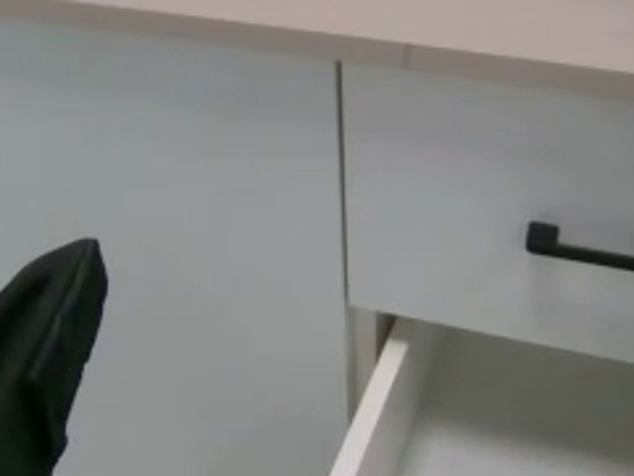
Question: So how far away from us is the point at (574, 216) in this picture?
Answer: The point at (574, 216) sits about 57.1 centimetres away.

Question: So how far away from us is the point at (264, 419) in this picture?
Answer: The point at (264, 419) sits about 80.4 centimetres away.

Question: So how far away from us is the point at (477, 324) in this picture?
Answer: The point at (477, 324) sits about 65.3 centimetres away.

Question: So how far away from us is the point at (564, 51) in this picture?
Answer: The point at (564, 51) sits about 51.1 centimetres away.

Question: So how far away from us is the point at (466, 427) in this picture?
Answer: The point at (466, 427) sits about 79.4 centimetres away.

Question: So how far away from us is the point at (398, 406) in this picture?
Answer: The point at (398, 406) sits about 71.1 centimetres away.

